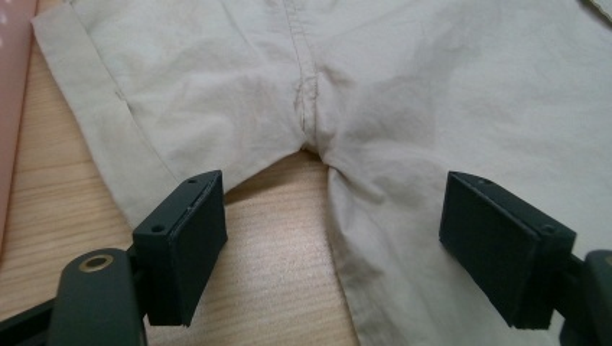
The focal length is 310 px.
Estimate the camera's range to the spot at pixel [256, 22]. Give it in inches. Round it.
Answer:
Roughly 6 in from the viewpoint.
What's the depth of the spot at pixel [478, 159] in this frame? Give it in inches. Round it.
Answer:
Its depth is about 5 in.
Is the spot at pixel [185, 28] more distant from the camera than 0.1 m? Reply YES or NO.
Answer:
YES.
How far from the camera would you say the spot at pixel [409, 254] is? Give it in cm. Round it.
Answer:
10 cm or so.
